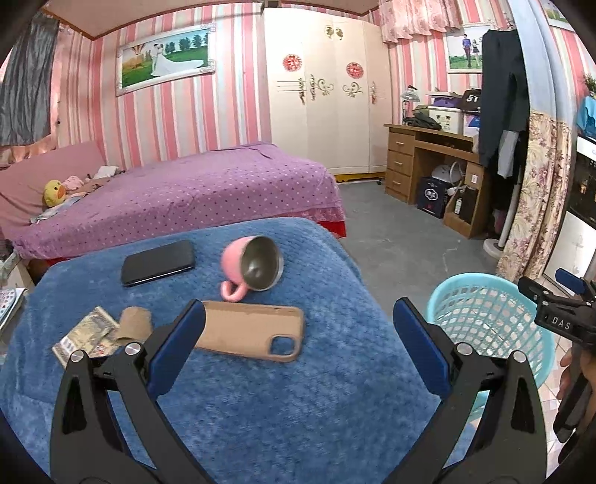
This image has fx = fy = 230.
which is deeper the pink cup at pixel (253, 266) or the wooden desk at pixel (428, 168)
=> The wooden desk sits farther back.
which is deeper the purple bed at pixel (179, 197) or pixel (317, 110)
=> Pixel (317, 110) sits farther back.
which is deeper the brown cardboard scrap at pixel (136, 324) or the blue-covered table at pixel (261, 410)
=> The brown cardboard scrap sits farther back.
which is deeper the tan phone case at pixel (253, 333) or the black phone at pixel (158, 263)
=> The black phone sits farther back.
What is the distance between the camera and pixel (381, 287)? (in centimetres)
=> That's 104.5 centimetres.
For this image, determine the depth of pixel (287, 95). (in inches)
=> Close to 80.6 inches.
